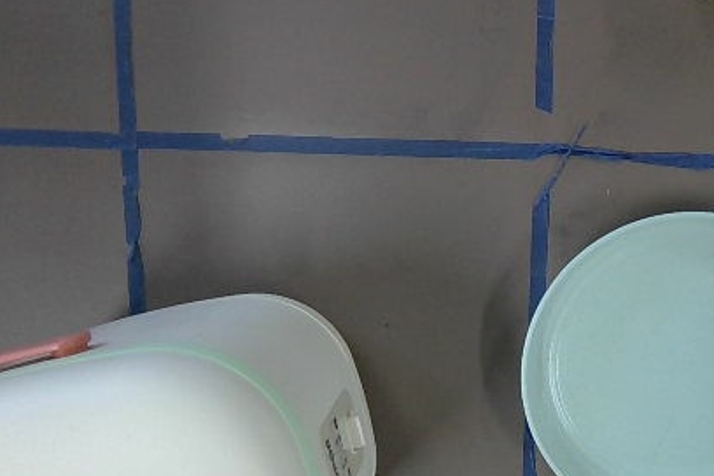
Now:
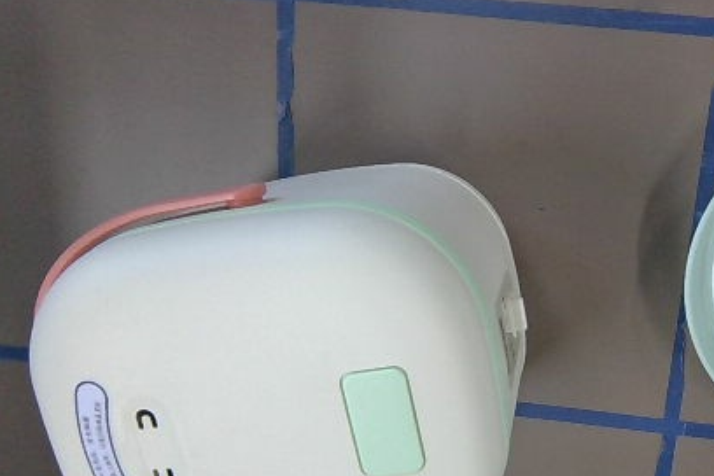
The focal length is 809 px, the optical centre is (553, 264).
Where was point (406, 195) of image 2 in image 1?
[229, 331]
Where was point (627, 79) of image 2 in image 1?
[454, 202]
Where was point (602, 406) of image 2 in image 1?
out of view
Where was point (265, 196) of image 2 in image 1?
[90, 343]
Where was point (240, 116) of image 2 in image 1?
[90, 257]
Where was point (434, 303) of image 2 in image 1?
[243, 436]
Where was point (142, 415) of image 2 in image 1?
out of view
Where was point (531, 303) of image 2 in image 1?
[382, 416]
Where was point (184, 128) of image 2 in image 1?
[36, 272]
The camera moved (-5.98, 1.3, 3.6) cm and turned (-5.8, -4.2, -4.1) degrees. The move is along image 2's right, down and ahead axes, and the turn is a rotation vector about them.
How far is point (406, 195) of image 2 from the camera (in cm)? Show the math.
Match in image 1: (229, 331)
Lens distortion: small
With the camera's turn undone = (229, 331) rotated by (5.8, 4.2, 4.1) degrees = (296, 228)
Disparity in x = 296 - 406 = -110 px
Pixels from centre = 296 - 553 = -257 px
Depth = (focal length × move right - pixels from centre × move ahead) / disparity = (809 × (-5.98) - (-257) × 3.6) / (-110) = (-4837.82 - (-925.2)) / (-110) = -3912.62 / (-110) = 35.6 cm
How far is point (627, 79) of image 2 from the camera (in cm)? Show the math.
Match in image 1: (454, 202)
Lens distortion: small
With the camera's turn undone = (454, 202) rotated by (5.8, 4.2, 4.1) degrees = (520, 114)
Disparity in x = 520 - 627 = -107 px
Pixels from centre = 520 - 553 = -33 px
Depth = (focal length × move right - pixels from centre × move ahead) / disparity = (809 × (-5.98) - (-33) × 3.6) / (-107) = (-4837.82 - (-118.8)) / (-107) = -4719.02 / (-107) = 44.1 cm
